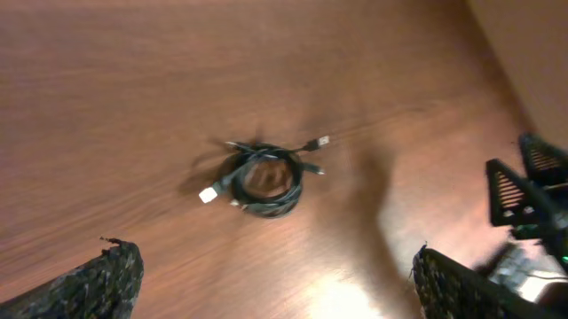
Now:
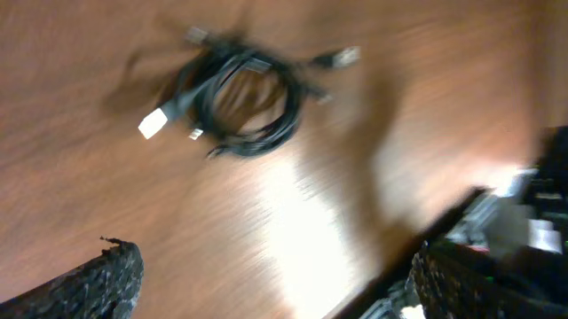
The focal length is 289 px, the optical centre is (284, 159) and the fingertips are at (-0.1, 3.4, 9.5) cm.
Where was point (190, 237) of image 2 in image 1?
[233, 281]
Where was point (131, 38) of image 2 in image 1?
[195, 151]
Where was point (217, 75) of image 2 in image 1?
[245, 164]
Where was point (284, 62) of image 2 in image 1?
[287, 154]
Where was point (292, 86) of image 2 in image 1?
[294, 167]
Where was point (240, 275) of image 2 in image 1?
[276, 317]
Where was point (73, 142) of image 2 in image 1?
[162, 212]
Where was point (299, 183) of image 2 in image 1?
[316, 239]
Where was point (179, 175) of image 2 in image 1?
[225, 232]
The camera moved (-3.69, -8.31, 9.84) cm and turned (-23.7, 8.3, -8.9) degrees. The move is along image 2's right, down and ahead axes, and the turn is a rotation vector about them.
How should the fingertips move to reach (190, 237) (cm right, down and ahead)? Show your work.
In image 1: (233, 281)
Lens distortion: small
With the camera's turn undone = (233, 281) rotated by (23.7, -8.3, 8.9) degrees = (185, 145)
Shift in y = 145 - 237 = -92 px
Pixels from centre = 145 - 159 = -14 px
Depth = (focal length * move down - pixels from centre * move ahead) / shift = (289 * (-8.31) - (-14) * 9.84) / (-92) = (-2401.59 - (-137.76)) / (-92) = -2263.83 / (-92) = 24.6 cm
Right of the camera = (x - centre x) * depth / focal length = (190 - 284) * 24.6 / 289 = -8.0 cm
Down from the camera = (y - centre y) * depth / focal length = (237 - 159) * 24.6 / 289 = 6.6 cm
From the fingertips = (right, down, depth) - fingertips = (-8.0, 6.6, 24.6) - (-0.1, 3.4, 9.5) = (-7.9, 3.2, 15.1) cm
Between the fingers? no
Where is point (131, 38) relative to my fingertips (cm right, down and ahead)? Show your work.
In image 1: (195, 151)
Lens distortion: small
With the camera's turn undone = (195, 151) rotated by (23.7, -8.3, 8.9) degrees = (145, -3)
Shift in y = -3 - 38 = -41 px
Pixels from centre = -3 - 159 = -162 px
Depth = (focal length * move down - pixels from centre * move ahead) / shift = (289 * (-8.31) - (-162) * 9.84) / (-41) = (-2401.59 - (-1594.08)) / (-41) = -807.51 / (-41) = 19.7 cm
Right of the camera: about -10.5 cm
Down from the camera: about -8.4 cm
From the fingertips = (right, down, depth) - fingertips = (-10.5, -8.4, 19.7) - (-0.1, 3.4, 9.5) = (-10.4, -11.8, 10.2) cm
Between the fingers? no
